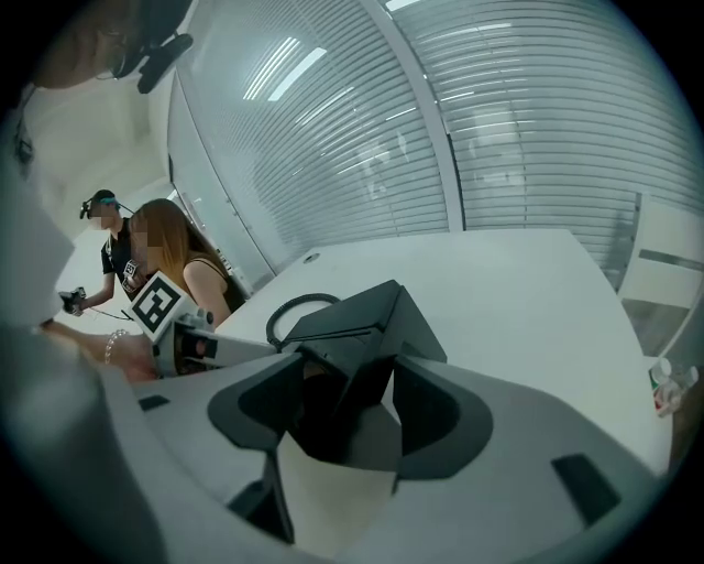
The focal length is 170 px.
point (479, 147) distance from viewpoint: 23.4 centimetres
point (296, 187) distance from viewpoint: 54.6 centimetres
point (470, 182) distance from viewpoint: 28.9 centimetres
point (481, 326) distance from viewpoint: 16.7 centimetres
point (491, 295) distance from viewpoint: 19.1 centimetres
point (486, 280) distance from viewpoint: 21.4 centimetres
